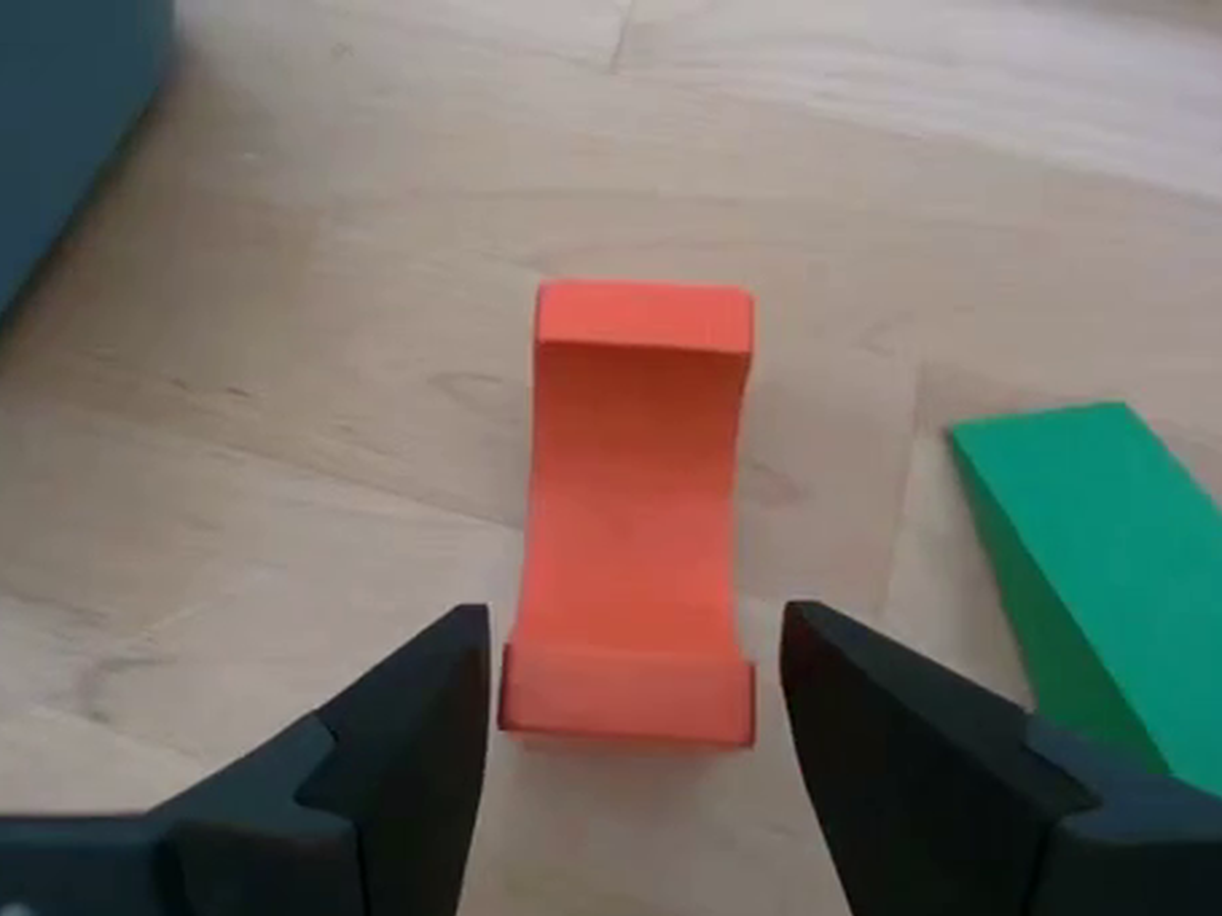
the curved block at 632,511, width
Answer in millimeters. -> 29 millimeters
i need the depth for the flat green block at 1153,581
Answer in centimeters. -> 11.4 centimeters
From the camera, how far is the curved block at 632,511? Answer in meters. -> 0.123 meters
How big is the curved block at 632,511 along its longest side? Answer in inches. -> 2.3 inches
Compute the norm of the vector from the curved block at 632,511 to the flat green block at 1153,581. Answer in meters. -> 0.069 meters
